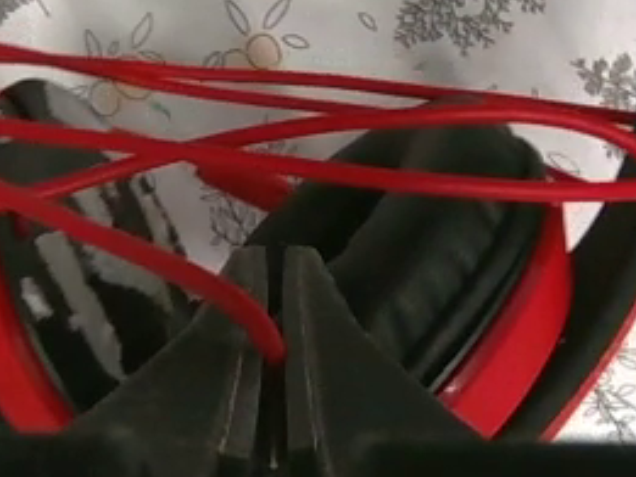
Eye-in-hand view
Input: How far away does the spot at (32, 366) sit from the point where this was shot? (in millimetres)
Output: about 162 millimetres
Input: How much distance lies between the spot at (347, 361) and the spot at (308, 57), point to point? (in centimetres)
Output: about 16.2 centimetres
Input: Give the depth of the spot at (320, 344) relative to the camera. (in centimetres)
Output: about 10.0 centimetres
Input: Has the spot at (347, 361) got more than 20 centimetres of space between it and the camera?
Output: no
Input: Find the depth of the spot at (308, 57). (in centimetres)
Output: about 24.7 centimetres
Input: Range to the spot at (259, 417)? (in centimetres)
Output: about 8.2 centimetres
